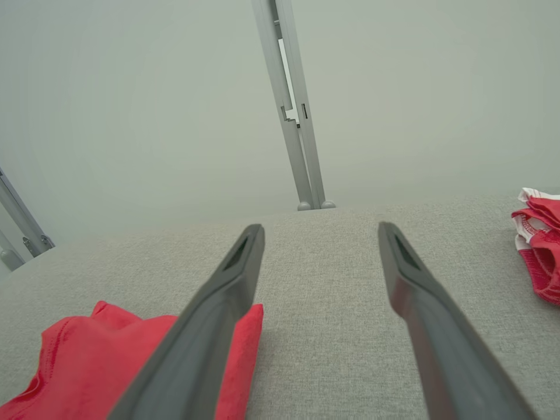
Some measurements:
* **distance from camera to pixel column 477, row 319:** 8.7 inches
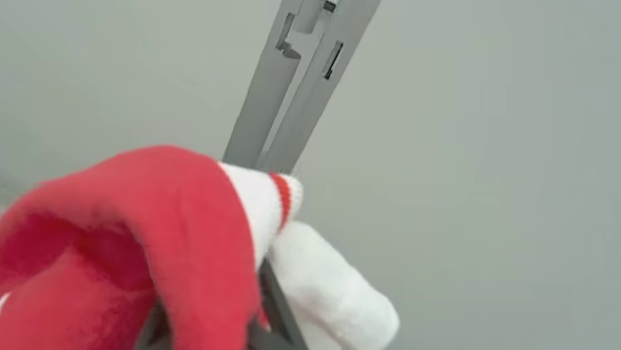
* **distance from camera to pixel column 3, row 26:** 22.8 inches
